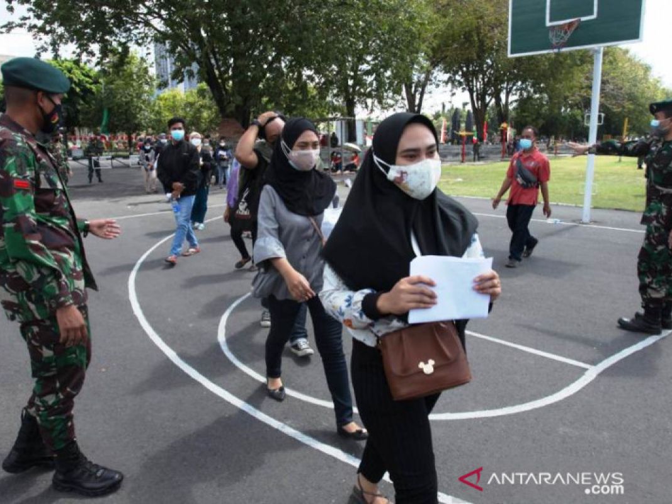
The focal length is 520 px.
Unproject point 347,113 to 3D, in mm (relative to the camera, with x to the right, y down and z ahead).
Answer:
(688, -8393, 31530)

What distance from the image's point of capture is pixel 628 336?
526 cm

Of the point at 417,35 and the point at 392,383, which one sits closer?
the point at 392,383

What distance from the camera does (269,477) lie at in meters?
3.12

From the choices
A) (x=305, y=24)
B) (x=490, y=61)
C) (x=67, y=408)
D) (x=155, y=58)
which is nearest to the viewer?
(x=67, y=408)

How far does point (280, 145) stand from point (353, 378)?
6.10 feet

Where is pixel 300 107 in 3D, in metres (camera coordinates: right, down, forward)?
(-1.62, -6.53, 23.58)

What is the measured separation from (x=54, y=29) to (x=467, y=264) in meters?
24.2

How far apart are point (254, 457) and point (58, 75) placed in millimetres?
2479

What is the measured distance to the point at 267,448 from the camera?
11.2 feet

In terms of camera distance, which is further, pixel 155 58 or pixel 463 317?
pixel 155 58

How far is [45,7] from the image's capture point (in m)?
20.4

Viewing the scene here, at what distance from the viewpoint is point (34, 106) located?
2667 millimetres

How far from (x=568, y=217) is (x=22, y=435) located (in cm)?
1163

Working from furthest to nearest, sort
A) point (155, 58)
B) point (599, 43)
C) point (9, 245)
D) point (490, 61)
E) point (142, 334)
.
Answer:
point (490, 61) > point (155, 58) > point (599, 43) > point (142, 334) > point (9, 245)

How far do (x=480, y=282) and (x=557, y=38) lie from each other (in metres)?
11.0

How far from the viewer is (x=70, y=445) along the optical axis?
9.69ft

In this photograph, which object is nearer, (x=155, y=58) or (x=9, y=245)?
(x=9, y=245)

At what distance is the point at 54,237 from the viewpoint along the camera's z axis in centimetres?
269

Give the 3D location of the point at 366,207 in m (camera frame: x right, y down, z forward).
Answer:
(0.12, -0.18, 2.12)

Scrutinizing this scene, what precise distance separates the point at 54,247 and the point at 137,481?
4.87 ft

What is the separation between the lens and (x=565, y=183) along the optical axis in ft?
67.1

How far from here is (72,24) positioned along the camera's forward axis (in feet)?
64.3
